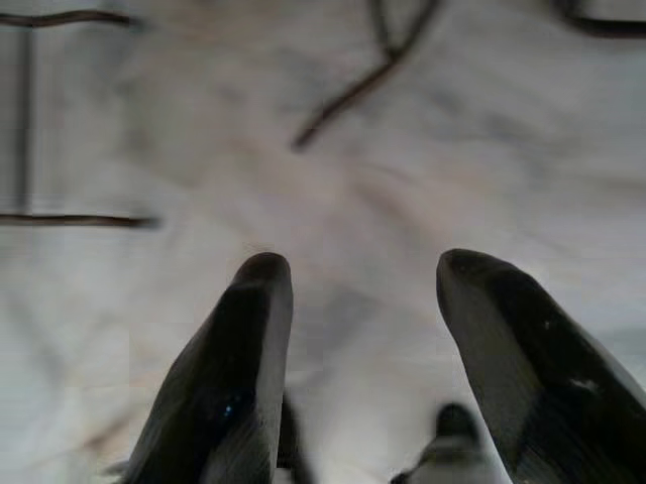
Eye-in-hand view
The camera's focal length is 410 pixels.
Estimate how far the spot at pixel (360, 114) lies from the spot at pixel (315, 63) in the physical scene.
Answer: Looks like 142 mm.
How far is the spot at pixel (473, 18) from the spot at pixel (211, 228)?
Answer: Estimated: 669 mm.
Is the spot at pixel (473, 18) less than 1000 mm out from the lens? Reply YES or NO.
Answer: YES
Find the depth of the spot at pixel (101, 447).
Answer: I'd estimate 781 mm.
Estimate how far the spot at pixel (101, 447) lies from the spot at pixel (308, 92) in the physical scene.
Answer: Best guess: 789 mm.
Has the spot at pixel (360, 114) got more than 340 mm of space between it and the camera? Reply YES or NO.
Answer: YES
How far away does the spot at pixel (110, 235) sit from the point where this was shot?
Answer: Depth: 860 mm.
